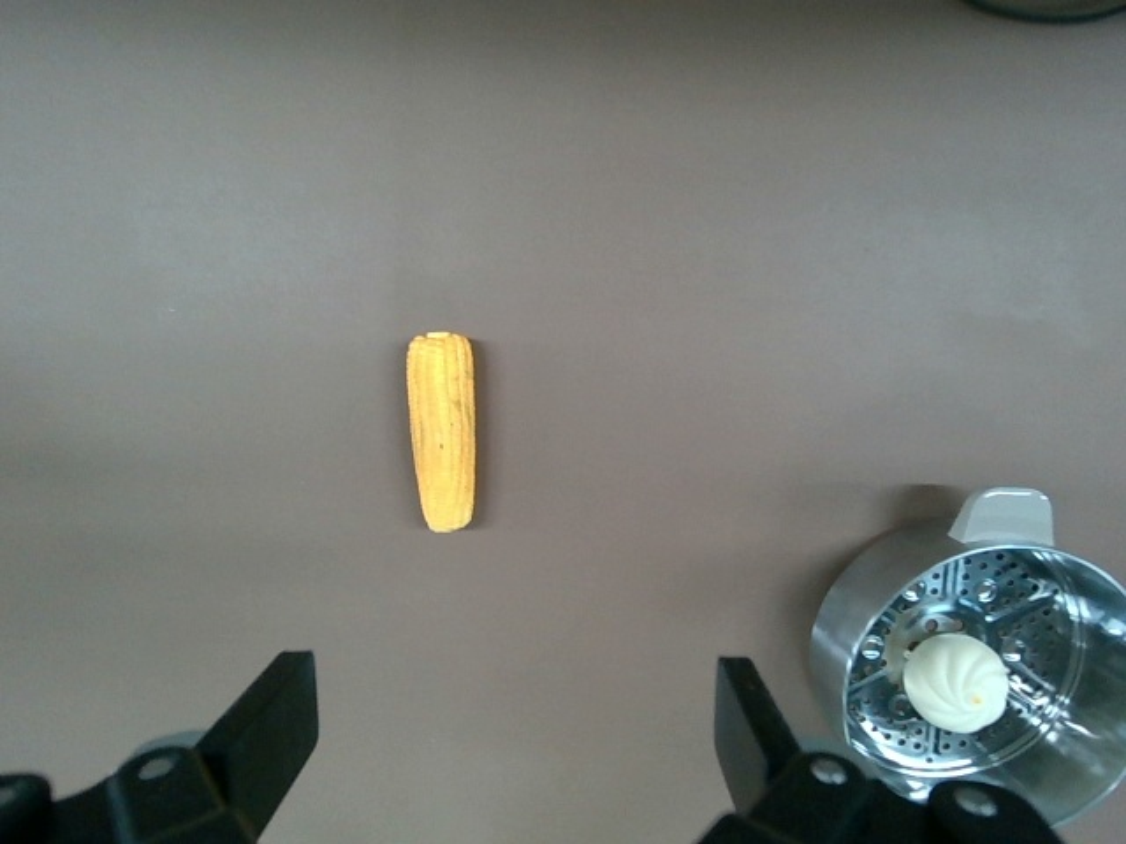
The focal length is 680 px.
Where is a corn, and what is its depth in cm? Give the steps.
Location: (440, 359)
Opposite edges: (440, 333), (440, 531)
Apparent span = 531 − 333 = 198 px
Physical span ≈ 15.5 cm
Depth = focal length × physical span ÷ apparent span = 680 × 15.5 ÷ 198 = 53.2 cm
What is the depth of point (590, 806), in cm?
60.2
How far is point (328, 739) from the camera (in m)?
0.593
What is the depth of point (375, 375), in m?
0.551
